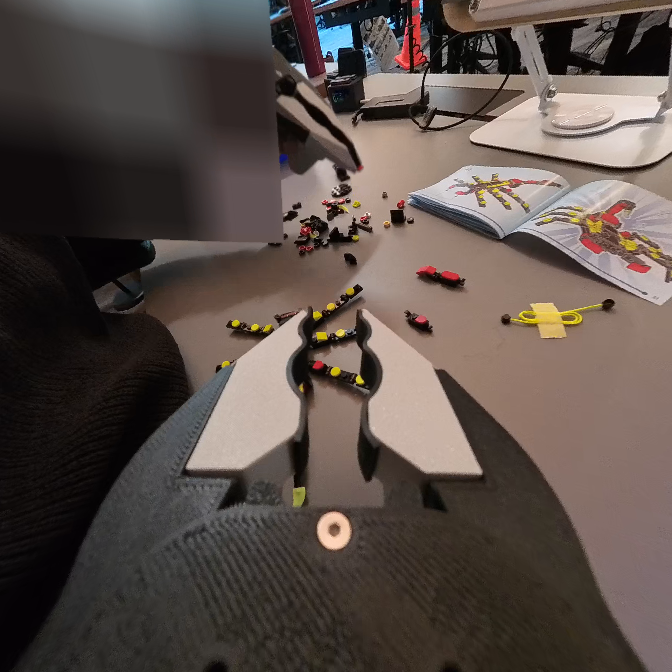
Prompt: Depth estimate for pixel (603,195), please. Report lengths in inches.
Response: 10.0

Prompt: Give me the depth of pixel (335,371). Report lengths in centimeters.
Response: 22.2

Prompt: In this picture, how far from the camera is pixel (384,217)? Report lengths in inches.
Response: 14.1

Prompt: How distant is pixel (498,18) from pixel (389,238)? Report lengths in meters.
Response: 0.250

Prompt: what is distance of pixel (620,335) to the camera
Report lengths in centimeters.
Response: 19.4

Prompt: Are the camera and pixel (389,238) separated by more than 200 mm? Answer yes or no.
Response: yes

